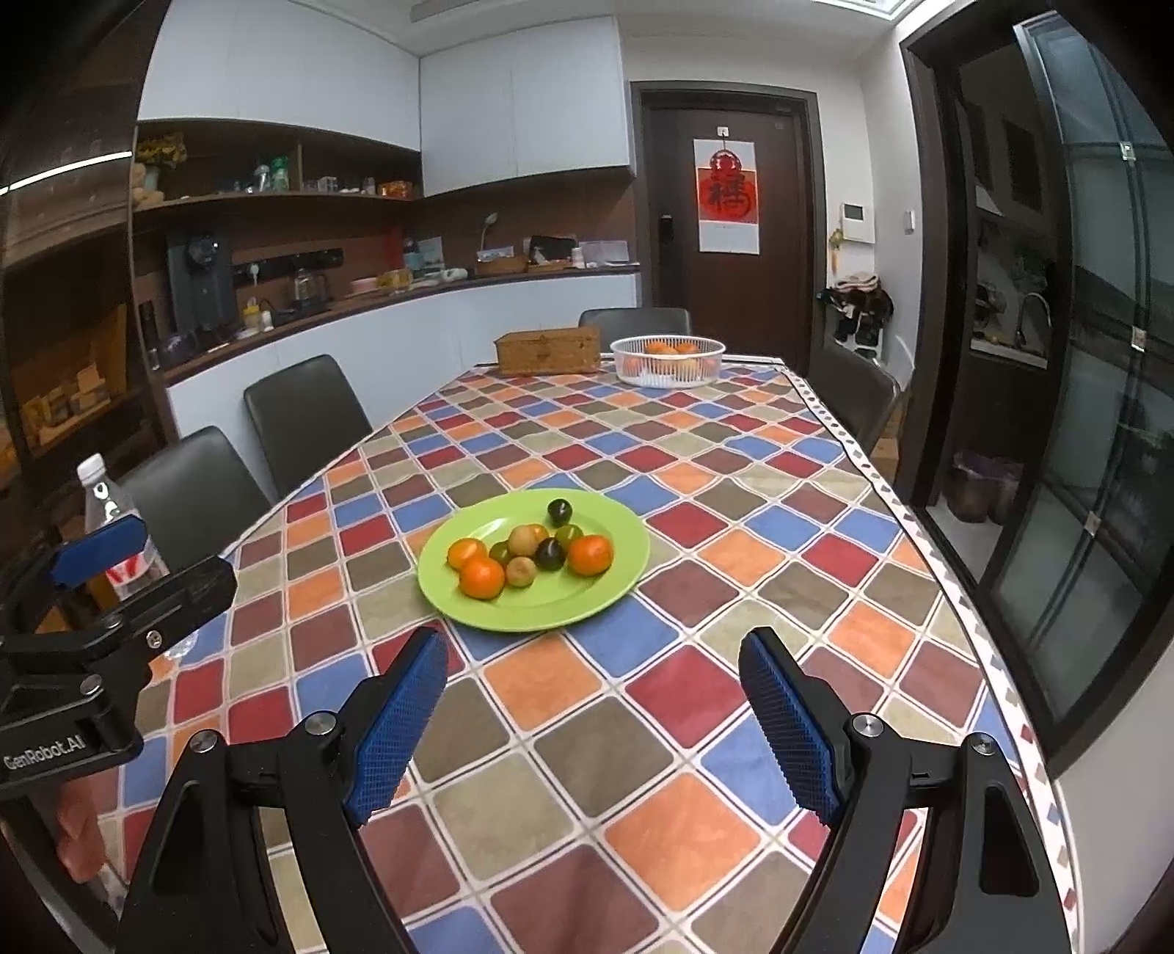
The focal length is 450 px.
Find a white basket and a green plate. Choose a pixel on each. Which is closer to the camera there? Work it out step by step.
White basket: at (666, 368), depth ≈ 88.2 cm
Green plate: at (470, 602), depth ≈ 36.5 cm
Compare the depths: 36.5 < 88.2
Closer: green plate
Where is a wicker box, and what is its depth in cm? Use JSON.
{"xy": [547, 351], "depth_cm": 105.4}
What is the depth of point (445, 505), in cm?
54.4
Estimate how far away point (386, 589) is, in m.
0.41
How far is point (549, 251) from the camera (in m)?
2.00
